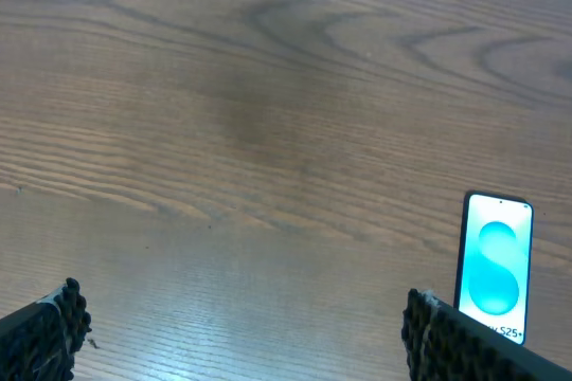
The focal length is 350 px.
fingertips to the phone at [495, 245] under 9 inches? No.
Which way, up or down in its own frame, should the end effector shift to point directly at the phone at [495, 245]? Down.
